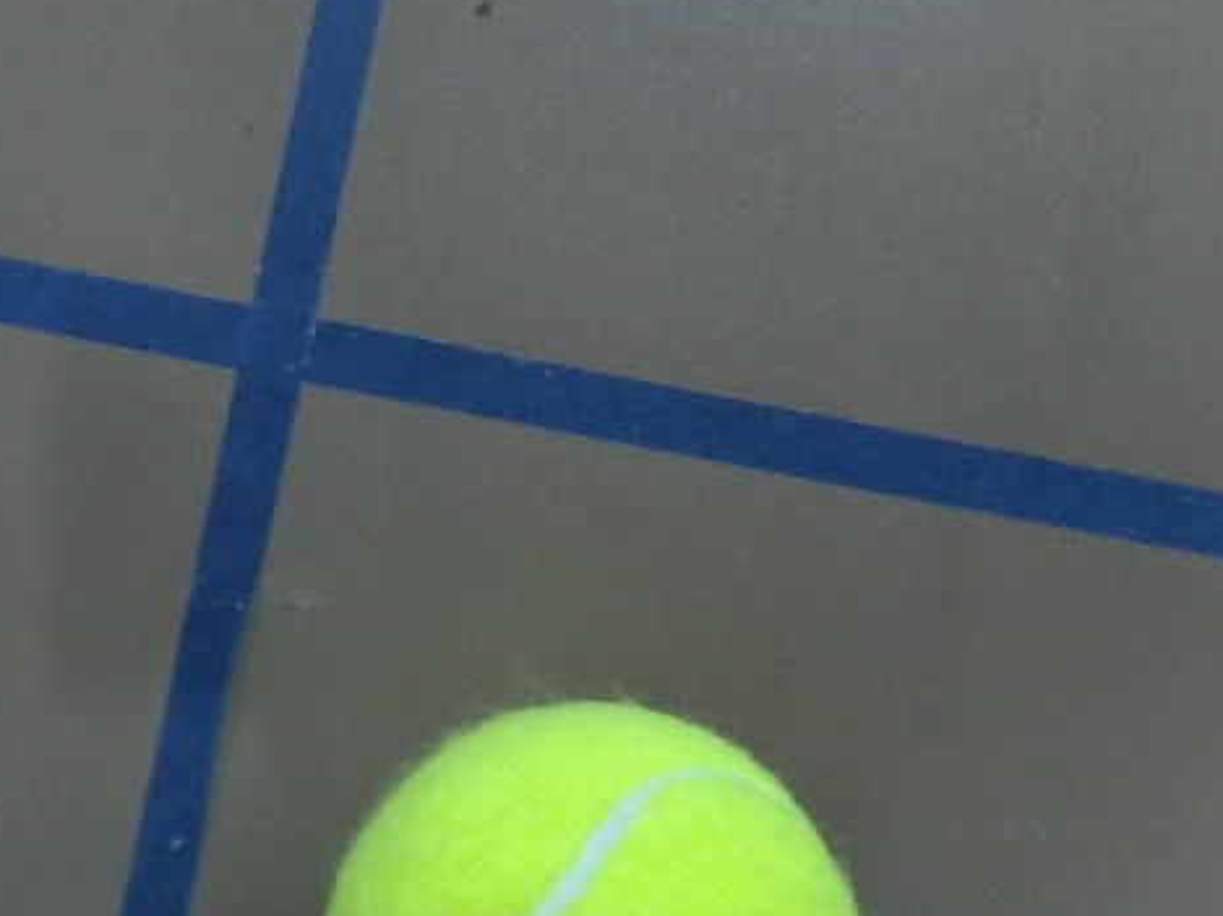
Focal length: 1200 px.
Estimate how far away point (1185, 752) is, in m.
0.185
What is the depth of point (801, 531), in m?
0.186
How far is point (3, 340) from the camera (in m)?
0.185
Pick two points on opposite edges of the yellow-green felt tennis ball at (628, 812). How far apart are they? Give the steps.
True span ≈ 5.2 cm
Opposite edges: (376, 812), (801, 812)
Span in the image = 801 - 376 = 425 px
